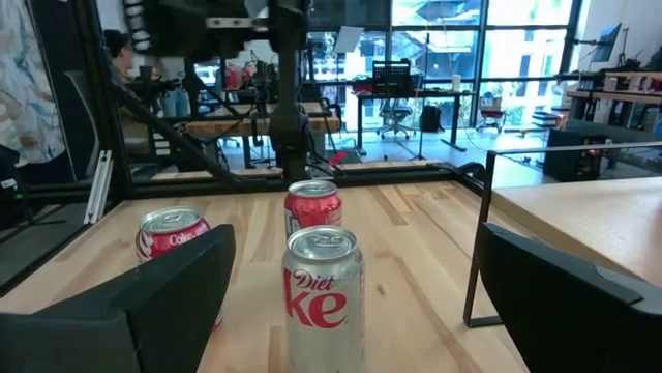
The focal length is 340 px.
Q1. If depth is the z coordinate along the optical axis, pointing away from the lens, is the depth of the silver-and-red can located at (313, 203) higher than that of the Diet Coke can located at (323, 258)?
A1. yes

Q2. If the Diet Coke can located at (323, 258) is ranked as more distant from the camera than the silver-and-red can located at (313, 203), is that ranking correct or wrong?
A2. wrong

